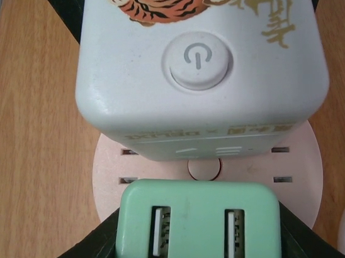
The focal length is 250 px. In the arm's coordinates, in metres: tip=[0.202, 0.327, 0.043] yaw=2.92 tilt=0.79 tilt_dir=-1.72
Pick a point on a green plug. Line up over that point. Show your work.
Green plug: pixel (197, 224)
Going straight down, the gripper lands at: (201, 210)
Offset right in the picture: about 0.002 m
Offset up in the picture: about -0.004 m
Picture right, in the arm's axes = (cos(yaw), sin(yaw)) = (cos(2.92), sin(2.92)) = (-0.976, 0.220)
Picture up, in the arm's axes = (-sin(yaw), cos(yaw)) = (-0.220, -0.976)
Move = offset right * picture right + offset up * picture up = 0.002 * (-0.976, 0.220) + (-0.004) * (-0.220, -0.976) = (-0.001, 0.004) m
Target = tip + move = (0.202, 0.327) + (-0.001, 0.004) = (0.201, 0.331) m
Length of the move = sqrt((-0.001)^2 + 0.004^2) = 0.004 m
Lined up already (within 0.02 m)? 0.004 < 0.02, so yes
